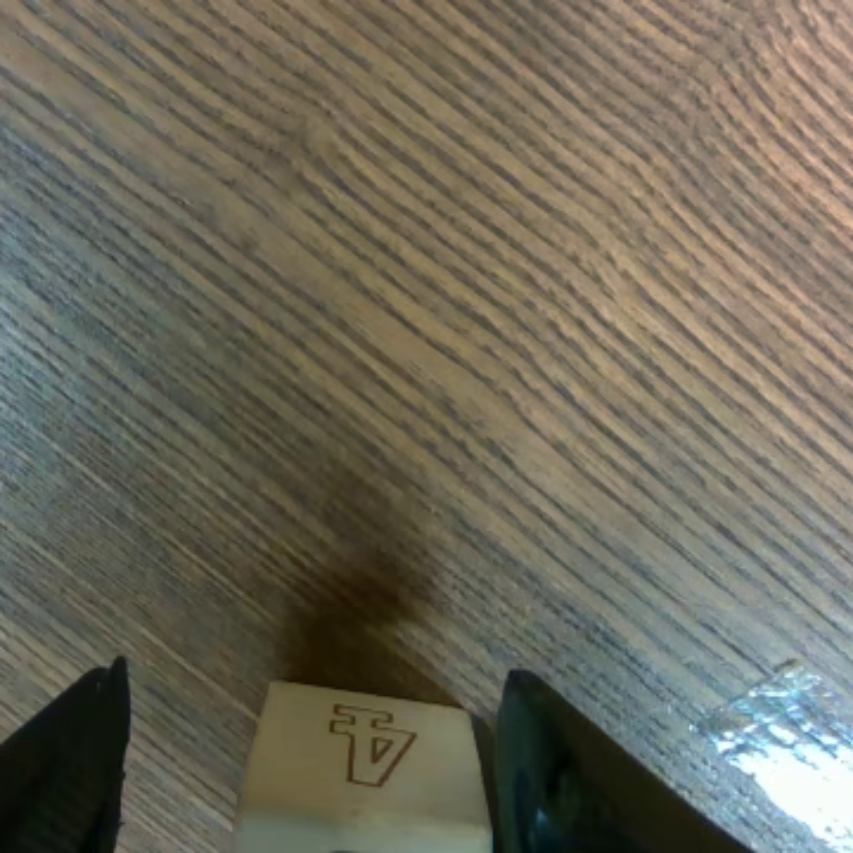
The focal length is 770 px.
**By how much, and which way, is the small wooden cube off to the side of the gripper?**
0.7 cm right

